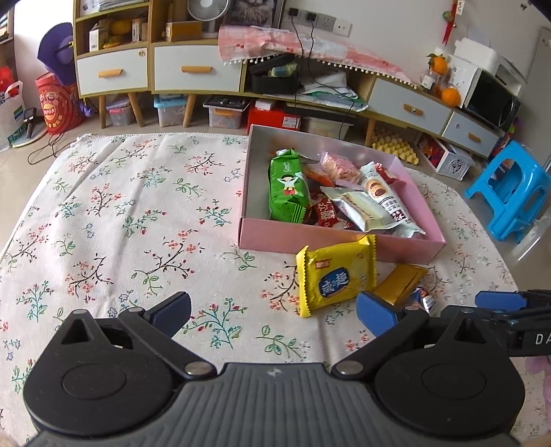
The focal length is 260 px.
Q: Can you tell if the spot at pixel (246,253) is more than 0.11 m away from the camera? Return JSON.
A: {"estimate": true}
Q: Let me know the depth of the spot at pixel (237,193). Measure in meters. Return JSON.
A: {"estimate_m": 0.317}
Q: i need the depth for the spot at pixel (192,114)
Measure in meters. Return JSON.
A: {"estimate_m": 1.050}
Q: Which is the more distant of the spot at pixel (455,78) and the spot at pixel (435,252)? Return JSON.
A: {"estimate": "spot at pixel (455,78)"}
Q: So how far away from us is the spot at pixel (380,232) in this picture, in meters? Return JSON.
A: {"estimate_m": 0.265}
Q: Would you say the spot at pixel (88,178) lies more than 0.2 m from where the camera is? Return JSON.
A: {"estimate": true}
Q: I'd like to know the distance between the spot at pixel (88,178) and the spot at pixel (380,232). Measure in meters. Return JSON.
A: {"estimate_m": 0.389}
